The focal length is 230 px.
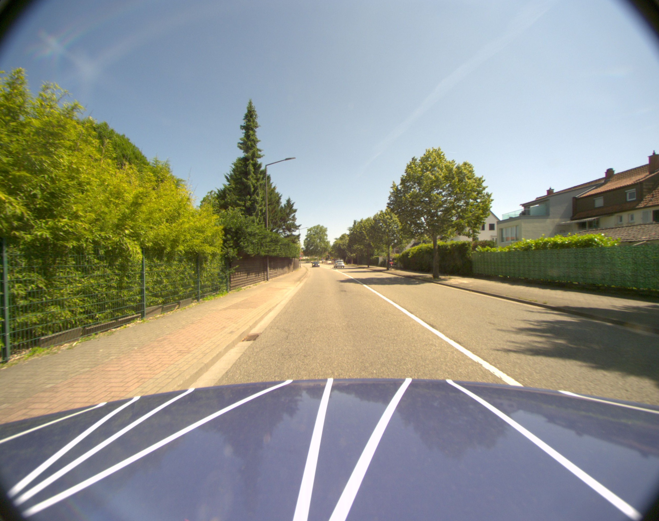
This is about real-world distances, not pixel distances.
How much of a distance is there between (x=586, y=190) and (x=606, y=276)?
106ft

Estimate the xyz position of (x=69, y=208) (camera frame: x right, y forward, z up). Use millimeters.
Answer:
(-4858, 4304, 1009)

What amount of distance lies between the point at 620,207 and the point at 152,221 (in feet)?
133

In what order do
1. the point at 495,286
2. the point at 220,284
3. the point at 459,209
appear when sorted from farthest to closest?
the point at 459,209, the point at 495,286, the point at 220,284

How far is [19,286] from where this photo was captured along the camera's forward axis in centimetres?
377

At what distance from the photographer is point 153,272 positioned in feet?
21.5

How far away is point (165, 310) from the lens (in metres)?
7.75

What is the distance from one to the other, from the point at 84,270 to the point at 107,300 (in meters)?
0.80

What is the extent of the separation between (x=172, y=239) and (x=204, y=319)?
262 centimetres

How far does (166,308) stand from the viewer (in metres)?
7.85

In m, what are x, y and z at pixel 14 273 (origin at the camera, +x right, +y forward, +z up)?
(-5.03, 3.67, -0.16)

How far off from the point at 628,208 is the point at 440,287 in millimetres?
27744

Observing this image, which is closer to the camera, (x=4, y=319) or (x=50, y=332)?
(x=4, y=319)

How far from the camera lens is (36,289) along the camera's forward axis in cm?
394

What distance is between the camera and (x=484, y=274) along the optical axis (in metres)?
15.1

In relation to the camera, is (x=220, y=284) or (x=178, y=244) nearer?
(x=178, y=244)

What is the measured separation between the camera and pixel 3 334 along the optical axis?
3.57 m

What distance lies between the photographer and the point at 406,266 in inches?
1115

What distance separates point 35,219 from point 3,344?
2.06 meters

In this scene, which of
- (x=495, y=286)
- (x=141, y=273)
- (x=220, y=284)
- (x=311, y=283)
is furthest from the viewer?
(x=311, y=283)

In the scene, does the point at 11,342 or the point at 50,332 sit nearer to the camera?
the point at 11,342

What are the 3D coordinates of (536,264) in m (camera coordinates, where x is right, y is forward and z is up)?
(9.99, 11.25, -0.06)

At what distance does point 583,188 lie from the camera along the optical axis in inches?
1152
